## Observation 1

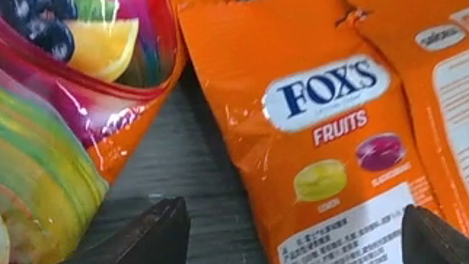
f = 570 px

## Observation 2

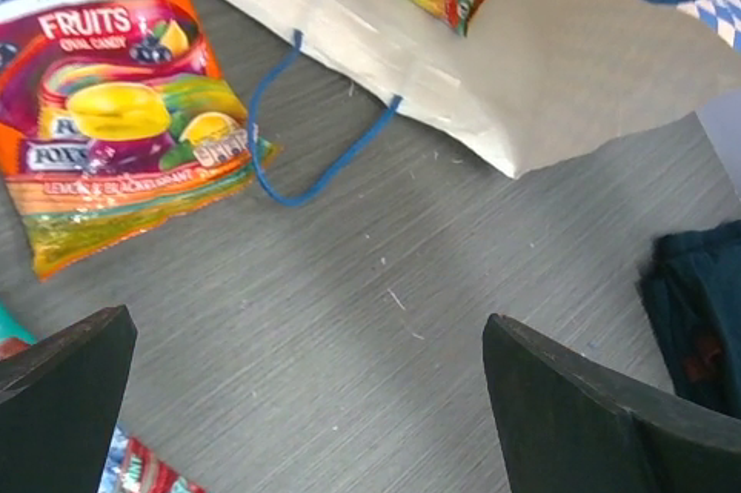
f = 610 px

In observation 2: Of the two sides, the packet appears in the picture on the left.
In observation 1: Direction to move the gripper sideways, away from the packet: left.
